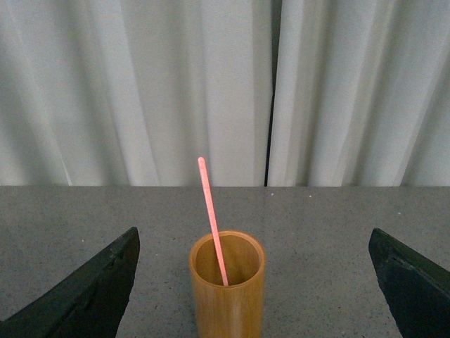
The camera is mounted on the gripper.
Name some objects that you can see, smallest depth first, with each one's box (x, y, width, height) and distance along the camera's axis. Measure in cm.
1. brown cup: [189, 230, 77, 108], 27.1 cm
2. pink straw: [198, 157, 31, 130], 31.2 cm
3. white curtain: [0, 0, 450, 186], 57.1 cm

